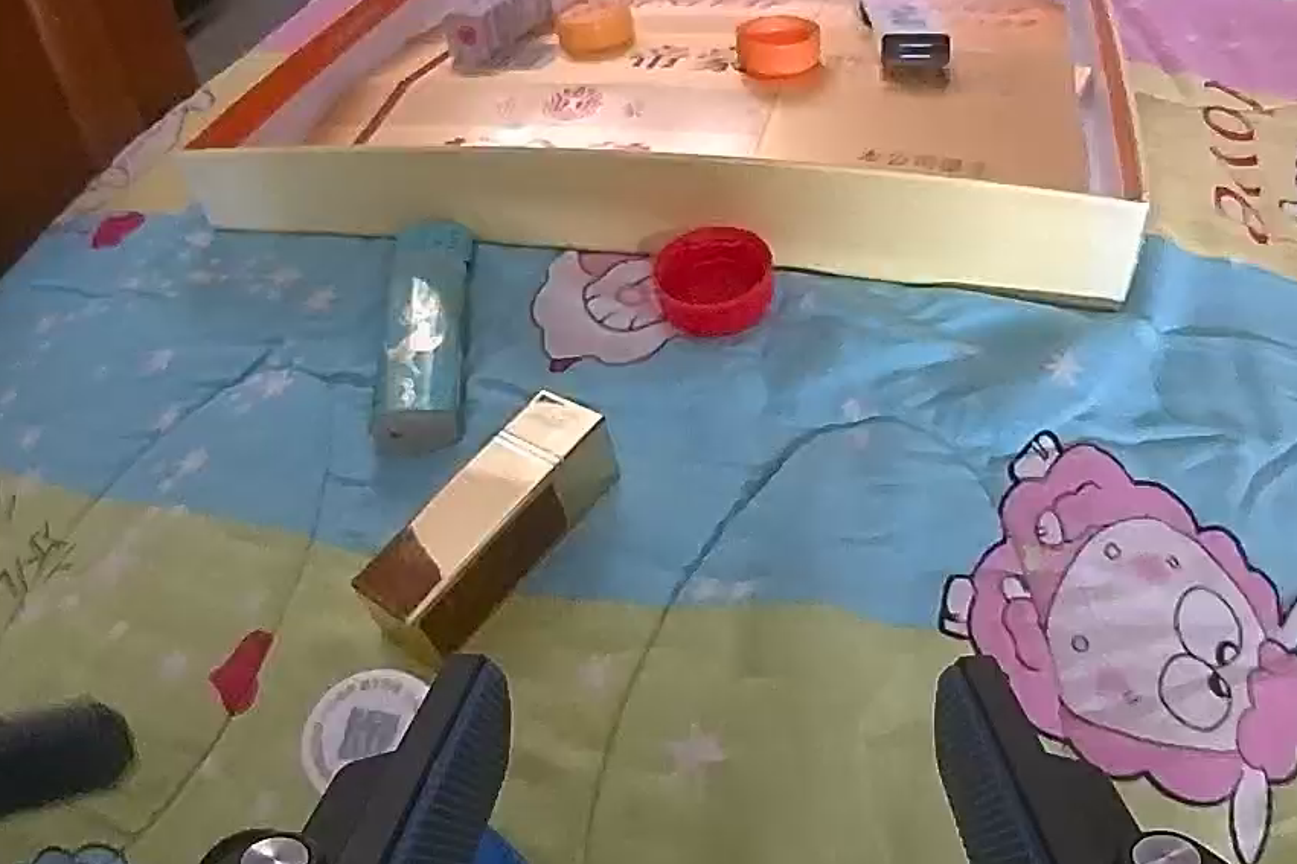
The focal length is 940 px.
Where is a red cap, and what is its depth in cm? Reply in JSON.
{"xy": [717, 270], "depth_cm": 24.0}
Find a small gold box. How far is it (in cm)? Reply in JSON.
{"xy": [462, 552], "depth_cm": 17.1}
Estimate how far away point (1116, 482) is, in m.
0.190
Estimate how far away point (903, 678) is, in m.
0.165
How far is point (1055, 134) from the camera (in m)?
0.283
